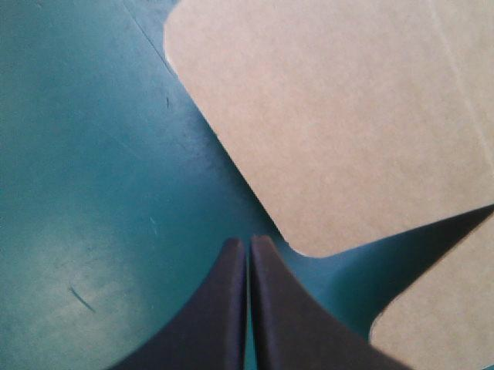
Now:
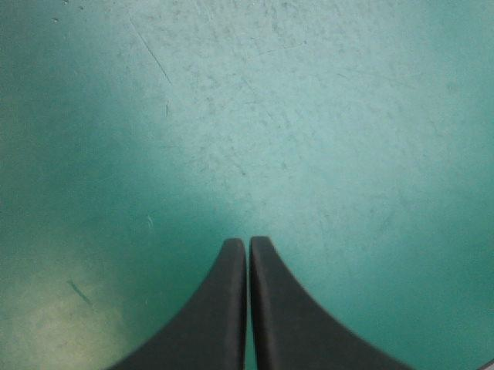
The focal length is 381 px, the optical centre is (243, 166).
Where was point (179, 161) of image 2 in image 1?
[182, 159]
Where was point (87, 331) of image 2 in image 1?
[91, 339]
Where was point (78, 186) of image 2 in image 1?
[74, 188]
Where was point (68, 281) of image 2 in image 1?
[68, 289]
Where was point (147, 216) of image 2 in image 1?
[150, 219]
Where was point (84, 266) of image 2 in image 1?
[85, 272]
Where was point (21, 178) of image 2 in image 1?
[12, 181]
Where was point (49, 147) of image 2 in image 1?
[40, 146]
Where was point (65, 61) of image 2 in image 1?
[53, 50]
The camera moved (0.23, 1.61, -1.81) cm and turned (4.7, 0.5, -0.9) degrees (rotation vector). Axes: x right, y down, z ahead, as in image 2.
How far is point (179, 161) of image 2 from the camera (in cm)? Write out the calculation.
In image 1: (182, 159)
Lens distortion: small
Corrected for the turn = (182, 159) rotated by (-4.7, -0.5, 0.9) degrees = (178, 189)
Shift in y = 189 - 161 = 28 px
Pixels from centre = 189 - 166 = 23 px
Depth = (focal length * move down - pixels from centre * move ahead) / shift = (381 * 1.61 - 23 * (-1.81)) / 28 = (613.41 - (-41.63)) / 28 = 655.04 / 28 = 23.4 cm
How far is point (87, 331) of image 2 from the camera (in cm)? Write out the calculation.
In image 1: (91, 339)
Lens distortion: small
Corrected for the turn = (91, 339) rotated by (-4.7, -0.5, 0.9) degrees = (78, 376)
Shift in y = 376 - 331 = 45 px
Pixels from centre = 376 - 166 = 210 px
Depth = (focal length * move down - pixels from centre * move ahead) / shift = (381 * 1.61 - 210 * (-1.81)) / 45 = (613.41 - (-380.1)) / 45 = 993.51 / 45 = 22.1 cm
